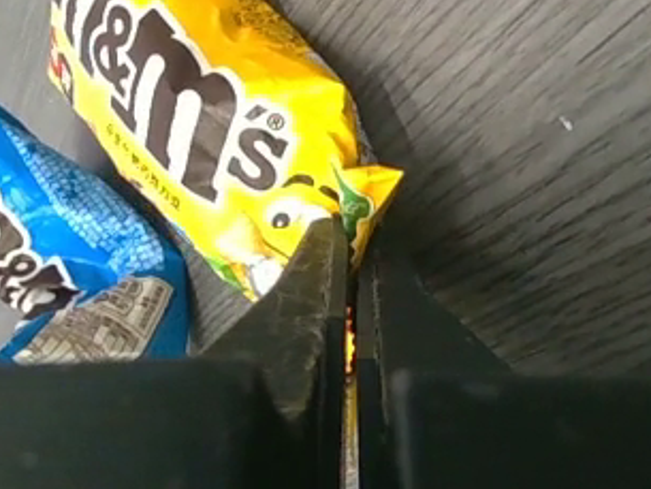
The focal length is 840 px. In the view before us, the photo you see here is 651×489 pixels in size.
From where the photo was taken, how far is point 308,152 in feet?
0.454

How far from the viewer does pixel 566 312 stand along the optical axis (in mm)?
124

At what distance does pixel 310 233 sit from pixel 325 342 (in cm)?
4.7

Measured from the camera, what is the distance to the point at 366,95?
0.499 ft

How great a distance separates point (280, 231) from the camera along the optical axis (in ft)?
0.475

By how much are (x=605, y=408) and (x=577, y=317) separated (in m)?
0.092

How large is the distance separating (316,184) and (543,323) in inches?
1.67

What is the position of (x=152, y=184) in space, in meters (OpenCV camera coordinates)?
(-0.034, -0.012, 0.168)

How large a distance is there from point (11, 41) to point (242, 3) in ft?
0.666

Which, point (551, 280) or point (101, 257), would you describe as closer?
point (551, 280)

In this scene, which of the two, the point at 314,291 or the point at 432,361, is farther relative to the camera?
the point at 314,291

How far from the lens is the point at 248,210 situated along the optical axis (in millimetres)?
149

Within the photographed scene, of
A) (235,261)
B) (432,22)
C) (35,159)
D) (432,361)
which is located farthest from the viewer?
(35,159)

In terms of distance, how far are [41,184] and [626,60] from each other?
0.570 ft

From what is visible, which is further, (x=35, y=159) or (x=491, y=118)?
(x=35, y=159)

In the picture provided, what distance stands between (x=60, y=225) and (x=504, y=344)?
0.142 meters

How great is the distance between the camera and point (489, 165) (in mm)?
130

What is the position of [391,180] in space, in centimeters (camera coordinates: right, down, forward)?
(1.0, -1.0, 12.9)

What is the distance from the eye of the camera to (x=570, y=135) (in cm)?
11.6

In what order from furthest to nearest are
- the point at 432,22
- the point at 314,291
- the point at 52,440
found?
the point at 432,22 → the point at 314,291 → the point at 52,440

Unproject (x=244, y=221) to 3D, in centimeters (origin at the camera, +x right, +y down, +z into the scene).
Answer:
(-1.4, -0.4, 15.0)

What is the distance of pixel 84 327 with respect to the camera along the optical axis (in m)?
0.204

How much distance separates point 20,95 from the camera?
1.076 feet
